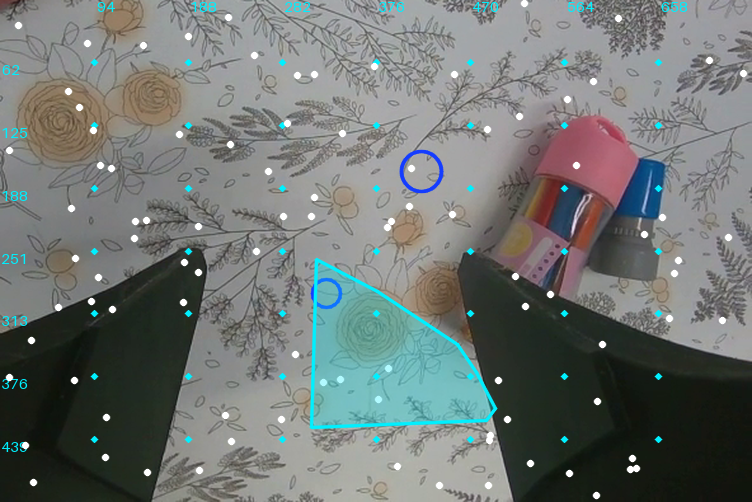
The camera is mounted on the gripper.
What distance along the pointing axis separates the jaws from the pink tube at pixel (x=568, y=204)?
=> 72 mm
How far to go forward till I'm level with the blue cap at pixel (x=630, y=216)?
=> 80 mm
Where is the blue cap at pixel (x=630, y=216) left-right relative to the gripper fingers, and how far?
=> 157 mm to the right
